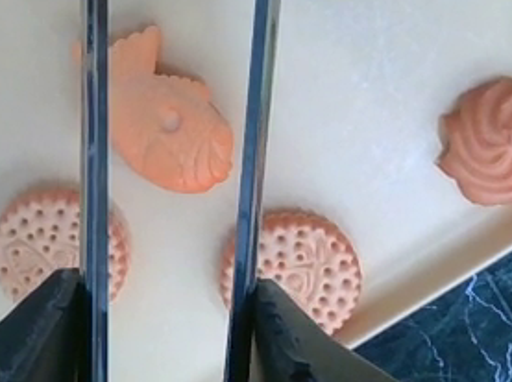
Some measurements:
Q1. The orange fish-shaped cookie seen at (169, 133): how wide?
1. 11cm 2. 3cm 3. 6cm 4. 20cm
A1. 2.

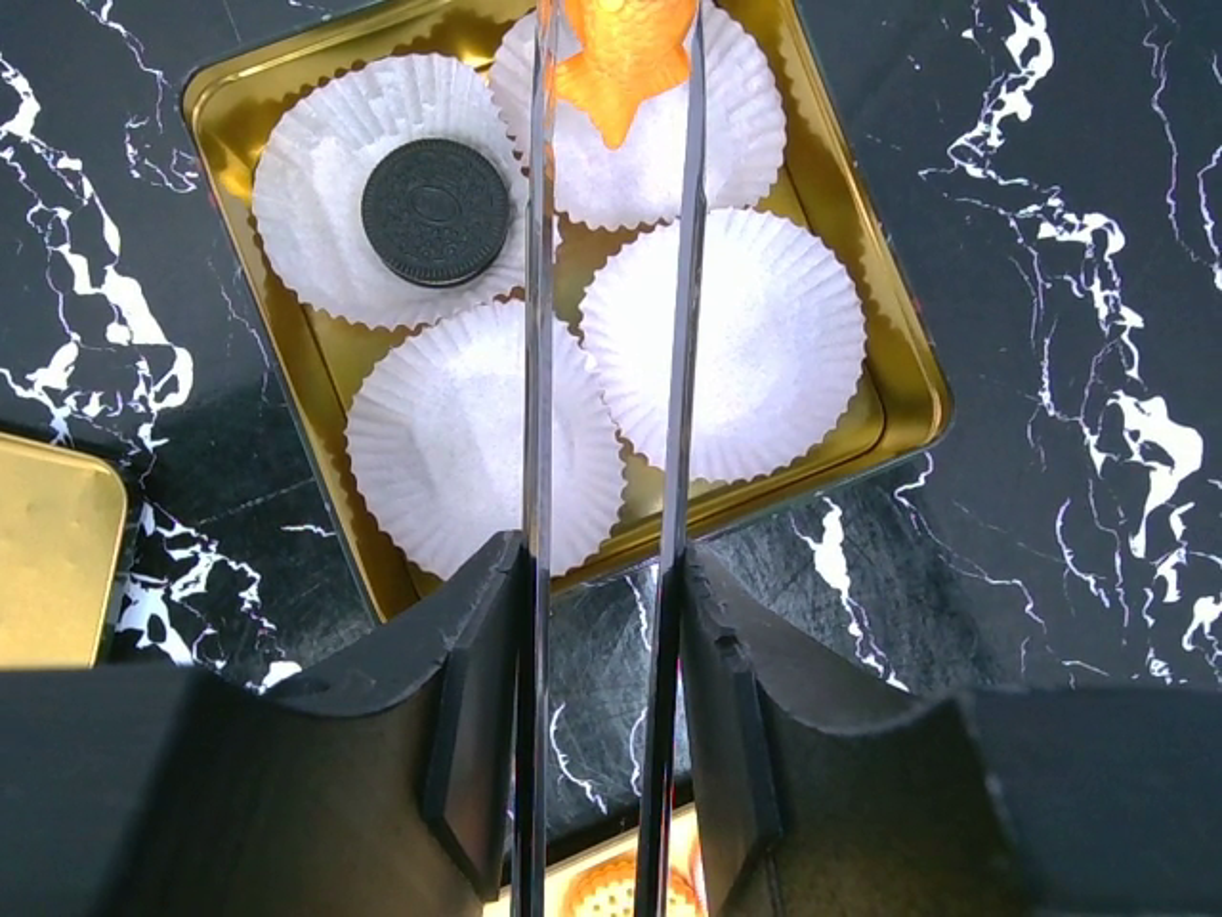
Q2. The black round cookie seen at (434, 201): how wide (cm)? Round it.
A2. 5cm

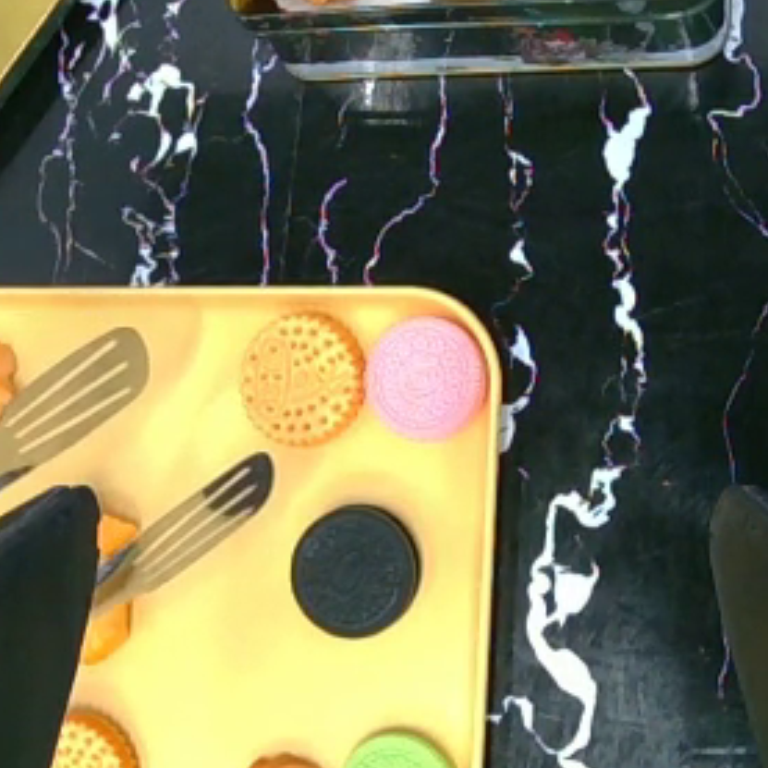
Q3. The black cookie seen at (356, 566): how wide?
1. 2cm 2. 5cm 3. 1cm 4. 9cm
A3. 2.

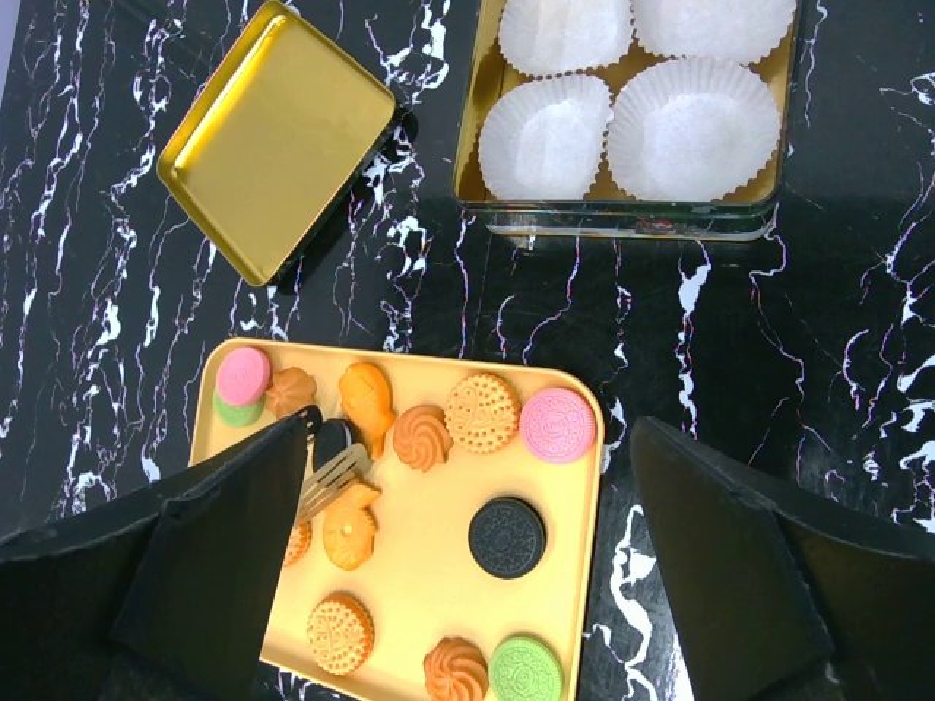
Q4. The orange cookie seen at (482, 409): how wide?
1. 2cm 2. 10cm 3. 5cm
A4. 3.

